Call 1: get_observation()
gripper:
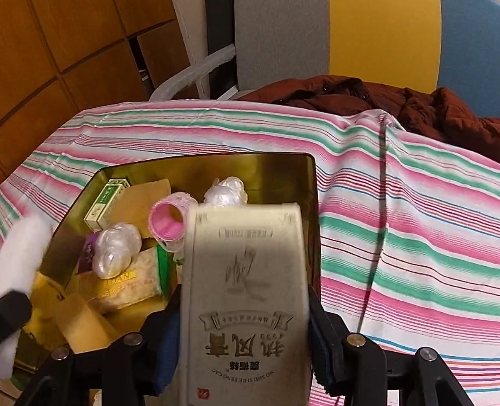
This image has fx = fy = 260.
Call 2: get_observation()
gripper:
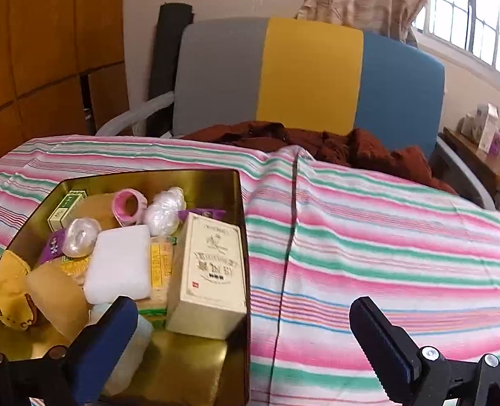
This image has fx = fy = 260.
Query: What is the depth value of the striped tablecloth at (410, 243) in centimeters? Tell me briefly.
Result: Roughly 31.8 centimeters.
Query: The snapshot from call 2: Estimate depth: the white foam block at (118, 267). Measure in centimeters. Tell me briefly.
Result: It's roughly 18.7 centimeters from the lens.
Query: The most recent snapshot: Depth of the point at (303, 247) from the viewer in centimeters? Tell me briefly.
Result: Roughly 29.2 centimeters.
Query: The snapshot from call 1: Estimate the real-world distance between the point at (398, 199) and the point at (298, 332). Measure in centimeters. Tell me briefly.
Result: Best guess: 21.3 centimeters.
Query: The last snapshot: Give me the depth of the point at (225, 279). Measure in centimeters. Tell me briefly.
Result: The point at (225, 279) sits about 18.2 centimeters away.
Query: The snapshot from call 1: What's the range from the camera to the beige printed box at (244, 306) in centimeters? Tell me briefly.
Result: 9.3 centimeters, roughly.
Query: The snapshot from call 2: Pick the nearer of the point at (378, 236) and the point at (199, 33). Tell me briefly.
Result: Should be the point at (378, 236).
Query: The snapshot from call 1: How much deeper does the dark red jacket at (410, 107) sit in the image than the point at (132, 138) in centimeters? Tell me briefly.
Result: Close to 11.8 centimeters.
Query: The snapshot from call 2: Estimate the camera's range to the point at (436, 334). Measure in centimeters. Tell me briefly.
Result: 19.9 centimeters.
